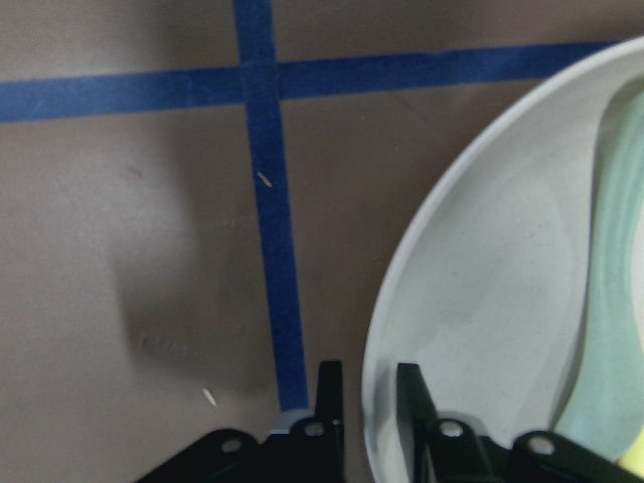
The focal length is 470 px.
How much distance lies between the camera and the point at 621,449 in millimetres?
195

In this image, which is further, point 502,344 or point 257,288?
point 502,344

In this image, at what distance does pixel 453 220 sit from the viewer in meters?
0.163

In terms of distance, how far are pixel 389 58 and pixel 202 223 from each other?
0.254 feet

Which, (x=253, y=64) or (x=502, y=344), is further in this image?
(x=502, y=344)

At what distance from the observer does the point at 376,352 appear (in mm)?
170

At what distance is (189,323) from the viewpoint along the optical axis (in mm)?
156

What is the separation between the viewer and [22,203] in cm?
13.5

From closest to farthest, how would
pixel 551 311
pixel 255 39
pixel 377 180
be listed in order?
pixel 255 39 → pixel 377 180 → pixel 551 311

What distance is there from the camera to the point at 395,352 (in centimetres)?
17.2

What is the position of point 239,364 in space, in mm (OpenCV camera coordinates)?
(-32, 43, 164)

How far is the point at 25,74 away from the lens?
12.6 cm

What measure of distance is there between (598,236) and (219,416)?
0.152 metres

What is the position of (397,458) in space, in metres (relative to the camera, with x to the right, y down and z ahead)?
(0.025, 0.080, 0.172)

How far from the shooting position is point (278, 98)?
141 mm

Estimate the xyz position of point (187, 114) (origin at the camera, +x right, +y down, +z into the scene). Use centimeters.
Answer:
(-4.2, -3.7, 13.7)

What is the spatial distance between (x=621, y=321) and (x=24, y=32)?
0.716ft

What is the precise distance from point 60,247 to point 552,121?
161 millimetres

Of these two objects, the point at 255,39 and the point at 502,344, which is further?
the point at 502,344

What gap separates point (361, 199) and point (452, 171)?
3.2 cm

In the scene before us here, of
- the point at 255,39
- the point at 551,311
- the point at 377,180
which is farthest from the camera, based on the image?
the point at 551,311

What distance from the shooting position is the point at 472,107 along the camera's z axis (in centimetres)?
15.5

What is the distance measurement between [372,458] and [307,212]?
0.090 metres
